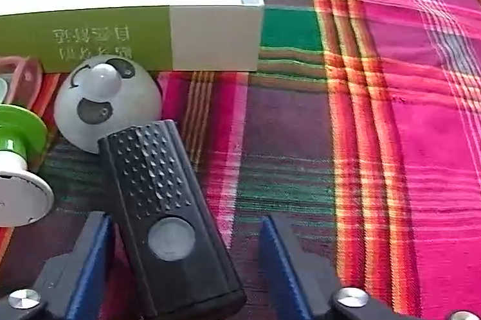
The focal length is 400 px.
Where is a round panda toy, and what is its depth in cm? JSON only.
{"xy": [106, 94], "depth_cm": 14.2}
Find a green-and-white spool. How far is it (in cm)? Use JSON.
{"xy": [0, 162], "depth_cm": 11.5}
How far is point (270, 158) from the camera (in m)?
0.146
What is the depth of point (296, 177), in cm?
14.0
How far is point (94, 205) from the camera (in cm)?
13.6
